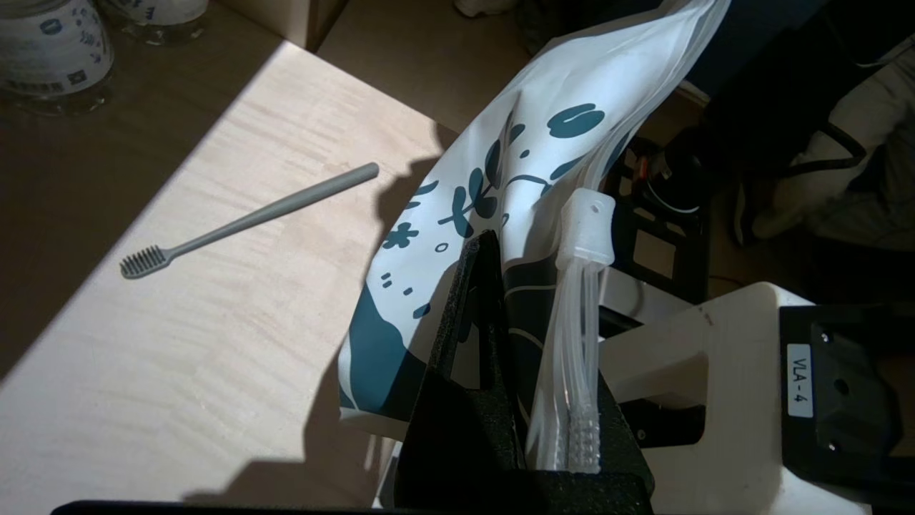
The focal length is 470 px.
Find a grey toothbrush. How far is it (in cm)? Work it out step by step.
Pixel: (249, 219)
Edges: (121, 272), (376, 163)
Size in the image = √((376 - 121)² + (272 - 163)²) = 277 px
Actual size ≈ 17.8 cm
Distance from the camera = focal length · actual size / size in the image = 470 · 17.8 / 277 = 30.2 cm
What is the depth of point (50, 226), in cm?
27.1
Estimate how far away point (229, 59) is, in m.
0.352
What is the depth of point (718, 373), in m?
0.290
